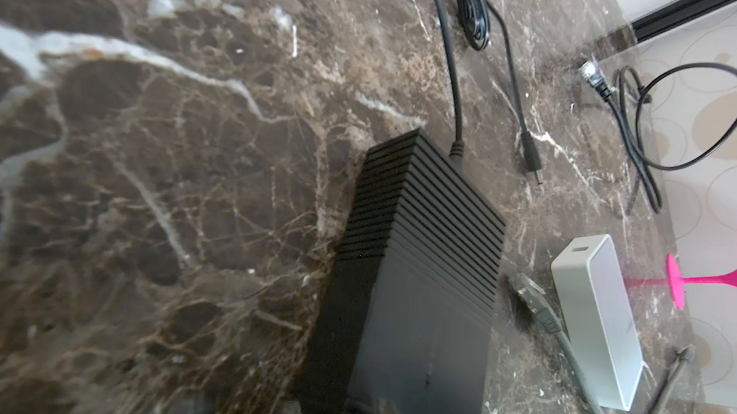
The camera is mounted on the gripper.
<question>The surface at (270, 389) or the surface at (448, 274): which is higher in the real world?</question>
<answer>The surface at (448, 274) is higher.</answer>
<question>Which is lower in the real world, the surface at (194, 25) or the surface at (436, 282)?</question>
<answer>It's the surface at (194, 25).</answer>
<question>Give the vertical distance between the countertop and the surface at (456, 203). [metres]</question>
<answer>It's 0.030m up.</answer>
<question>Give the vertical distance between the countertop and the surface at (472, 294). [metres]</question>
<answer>Its height is 0.028m.</answer>
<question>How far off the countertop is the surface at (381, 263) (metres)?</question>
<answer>It's 0.027m up.</answer>
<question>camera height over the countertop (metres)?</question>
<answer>The camera is at 0.103m.</answer>
